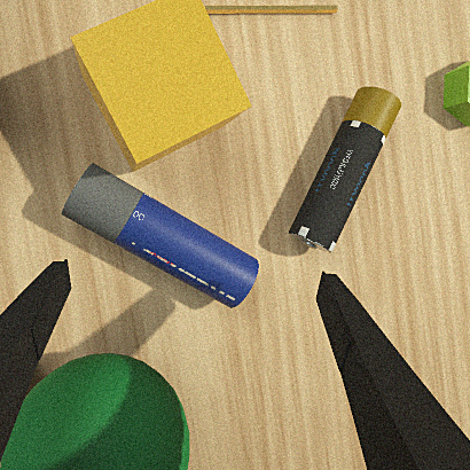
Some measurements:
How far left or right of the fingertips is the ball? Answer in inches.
From here, 1 in left.

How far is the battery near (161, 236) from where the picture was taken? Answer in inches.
I'd say 6 in.

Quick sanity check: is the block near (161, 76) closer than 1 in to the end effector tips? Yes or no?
No.

